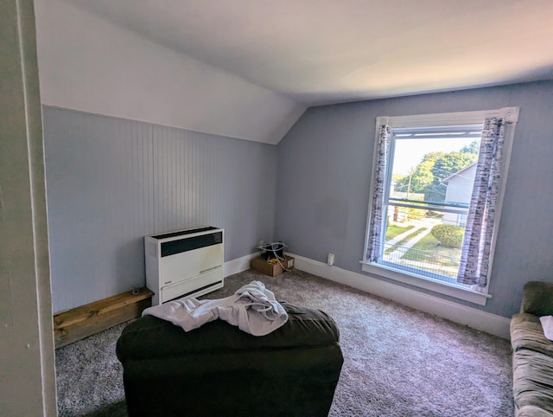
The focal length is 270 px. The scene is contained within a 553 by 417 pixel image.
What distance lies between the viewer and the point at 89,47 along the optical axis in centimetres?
179

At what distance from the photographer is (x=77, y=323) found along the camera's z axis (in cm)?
211

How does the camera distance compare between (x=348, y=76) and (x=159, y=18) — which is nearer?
(x=159, y=18)

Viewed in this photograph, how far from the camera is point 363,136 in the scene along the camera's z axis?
3229 mm

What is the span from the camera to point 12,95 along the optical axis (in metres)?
0.35

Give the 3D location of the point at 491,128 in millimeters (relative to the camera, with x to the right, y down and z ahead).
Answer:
(1945, -724, 2412)

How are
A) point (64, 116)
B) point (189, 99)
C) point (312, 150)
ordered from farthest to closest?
point (312, 150), point (189, 99), point (64, 116)

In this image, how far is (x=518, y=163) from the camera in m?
2.36

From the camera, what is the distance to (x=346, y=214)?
3443mm

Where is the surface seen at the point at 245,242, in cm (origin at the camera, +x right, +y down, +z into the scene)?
(-44, 49, 385)

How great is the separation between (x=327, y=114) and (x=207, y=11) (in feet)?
7.33

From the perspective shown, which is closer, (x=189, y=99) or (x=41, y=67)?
(x=41, y=67)

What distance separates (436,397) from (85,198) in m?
3.06

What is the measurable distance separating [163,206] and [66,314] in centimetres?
122

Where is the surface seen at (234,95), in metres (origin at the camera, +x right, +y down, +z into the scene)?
(-0.44, -1.19, 2.80)

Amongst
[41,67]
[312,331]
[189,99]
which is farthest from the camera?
[189,99]

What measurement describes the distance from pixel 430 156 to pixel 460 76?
81 cm

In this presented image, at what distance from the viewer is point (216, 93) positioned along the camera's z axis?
265cm

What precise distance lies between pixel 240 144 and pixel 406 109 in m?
2.03

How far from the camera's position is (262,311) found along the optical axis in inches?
46.1

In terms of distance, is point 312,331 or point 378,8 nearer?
point 312,331

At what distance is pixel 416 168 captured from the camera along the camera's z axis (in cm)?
296

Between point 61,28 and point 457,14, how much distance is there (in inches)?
90.5
